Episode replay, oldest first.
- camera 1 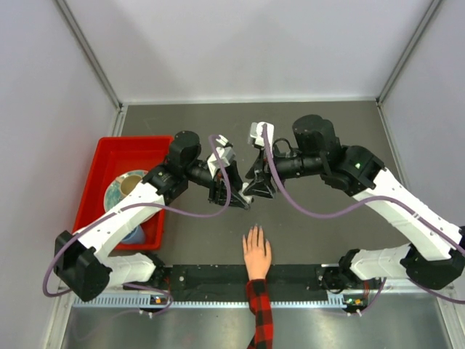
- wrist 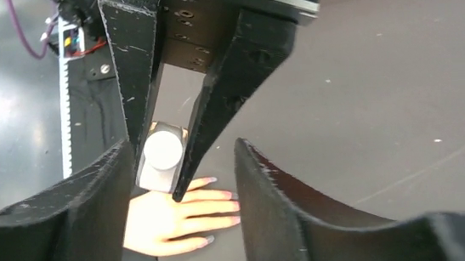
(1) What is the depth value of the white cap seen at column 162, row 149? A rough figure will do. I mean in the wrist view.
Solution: 0.14m.
